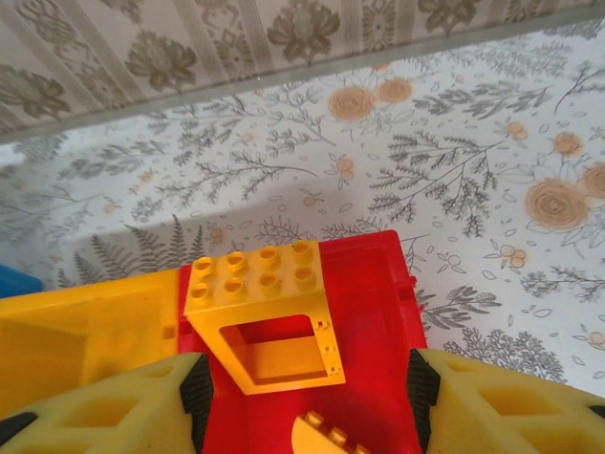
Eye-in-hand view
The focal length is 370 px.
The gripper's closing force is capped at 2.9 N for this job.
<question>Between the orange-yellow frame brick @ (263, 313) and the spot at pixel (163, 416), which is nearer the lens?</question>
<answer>spot at pixel (163, 416)</answer>
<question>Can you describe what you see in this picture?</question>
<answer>Two gripper fingers reach over a red container holding a yellow-orange frame-shaped toy brick and part of another yellow piece, with a yellow container beside it on a surface with a floral pattern.</answer>
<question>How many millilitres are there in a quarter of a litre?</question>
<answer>250 millilitres</answer>
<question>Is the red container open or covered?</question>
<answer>Open</answer>
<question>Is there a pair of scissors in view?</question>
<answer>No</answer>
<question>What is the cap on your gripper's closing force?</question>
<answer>My closing force is capped at 2.9 N.</answer>
